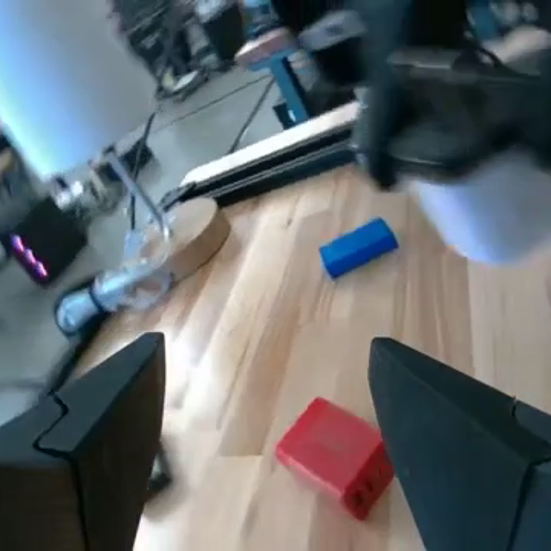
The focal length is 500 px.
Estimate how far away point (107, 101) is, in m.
0.498
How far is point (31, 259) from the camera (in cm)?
355.2
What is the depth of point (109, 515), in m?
0.070
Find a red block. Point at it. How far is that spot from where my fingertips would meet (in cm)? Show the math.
Where the fingertips would meet: pixel (271, 366), depth ≈ 11.0 cm
Red block: pixel (332, 446), depth ≈ 27.6 cm
Ahead = object depth - fingertip depth = 27.6 - 11.0 = 16.6 cm
Right of the fingertips ≈ 5.0 cm
Down from the fingertips ≈ 7.4 cm
Total distance = √(ahead² + right² + down²) = √(16.6² + 5.0² + 7.4²) = 18.8 cm
